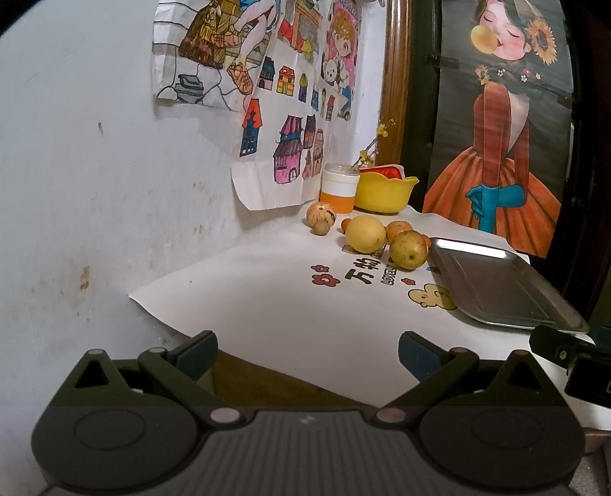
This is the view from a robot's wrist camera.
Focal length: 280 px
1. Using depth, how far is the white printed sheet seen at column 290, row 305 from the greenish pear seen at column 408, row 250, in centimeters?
17.5 cm
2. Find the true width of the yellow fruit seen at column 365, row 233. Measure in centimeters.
5.7 cm
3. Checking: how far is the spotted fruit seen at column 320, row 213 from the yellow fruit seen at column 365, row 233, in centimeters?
11.2 cm
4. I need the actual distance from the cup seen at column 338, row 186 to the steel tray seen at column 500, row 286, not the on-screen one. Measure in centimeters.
37.5 cm
